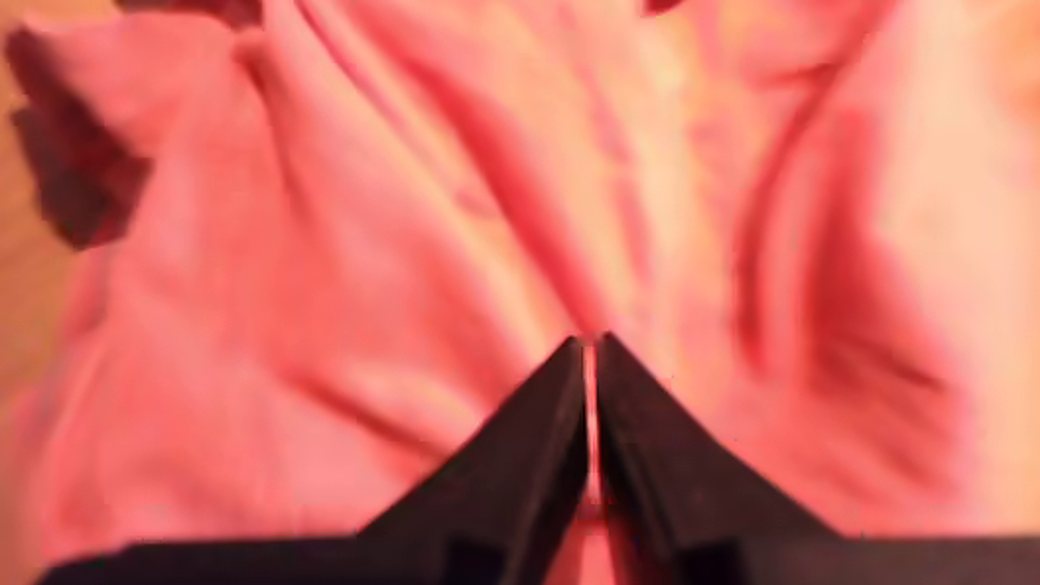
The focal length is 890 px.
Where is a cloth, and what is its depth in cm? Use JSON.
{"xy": [613, 58], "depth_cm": 21.5}
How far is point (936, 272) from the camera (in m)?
0.204
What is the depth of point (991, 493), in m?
0.190
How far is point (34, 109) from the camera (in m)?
0.207
